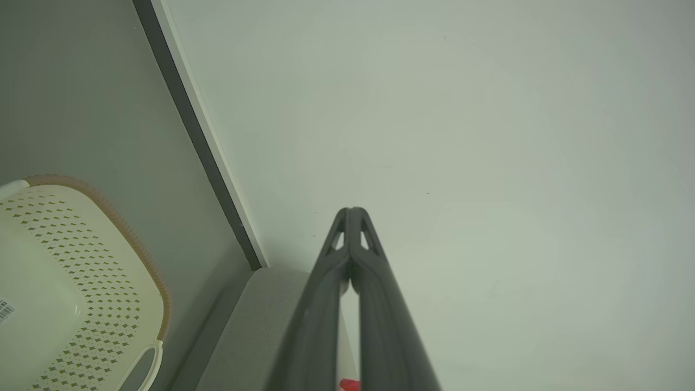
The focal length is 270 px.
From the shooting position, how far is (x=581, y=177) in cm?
52.2

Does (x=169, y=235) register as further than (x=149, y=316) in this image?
Yes

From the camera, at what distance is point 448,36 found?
474 millimetres

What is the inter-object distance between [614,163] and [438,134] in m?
0.35

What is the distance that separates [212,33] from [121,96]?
21.3 centimetres

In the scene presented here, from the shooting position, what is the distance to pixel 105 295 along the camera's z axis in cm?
37.6

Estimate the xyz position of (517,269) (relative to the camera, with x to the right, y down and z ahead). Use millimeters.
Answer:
(433, 163, 667)

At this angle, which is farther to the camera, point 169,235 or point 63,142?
point 169,235

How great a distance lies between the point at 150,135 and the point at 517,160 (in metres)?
0.77

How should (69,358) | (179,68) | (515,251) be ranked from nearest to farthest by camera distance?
(69,358) < (179,68) < (515,251)

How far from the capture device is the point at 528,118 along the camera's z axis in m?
0.49

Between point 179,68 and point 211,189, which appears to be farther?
point 211,189

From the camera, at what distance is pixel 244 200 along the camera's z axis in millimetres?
709

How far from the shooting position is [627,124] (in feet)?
1.50

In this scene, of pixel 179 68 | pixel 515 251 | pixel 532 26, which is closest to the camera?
pixel 532 26

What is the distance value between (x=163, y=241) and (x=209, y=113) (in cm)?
30.7

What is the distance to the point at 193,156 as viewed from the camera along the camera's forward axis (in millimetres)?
671

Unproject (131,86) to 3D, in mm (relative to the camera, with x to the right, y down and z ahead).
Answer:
(-440, -242, 511)

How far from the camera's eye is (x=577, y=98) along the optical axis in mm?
458

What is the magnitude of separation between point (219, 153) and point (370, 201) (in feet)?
1.27

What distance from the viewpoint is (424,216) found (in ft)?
2.06

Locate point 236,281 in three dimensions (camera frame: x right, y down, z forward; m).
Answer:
(-0.352, 0.236, 0.817)

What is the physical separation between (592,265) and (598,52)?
49.5 centimetres
